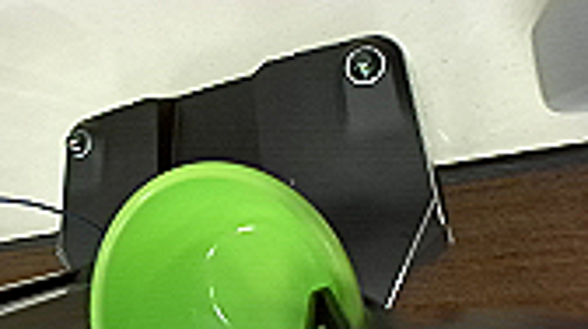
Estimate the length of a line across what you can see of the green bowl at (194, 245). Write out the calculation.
Actual size ≈ 11.0 cm
Edge pixels: (99, 245), (341, 245)
Size in pixels = 341 - 99 = 242 px
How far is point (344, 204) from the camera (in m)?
0.421
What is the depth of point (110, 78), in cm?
91.4
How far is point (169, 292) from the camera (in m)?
0.156
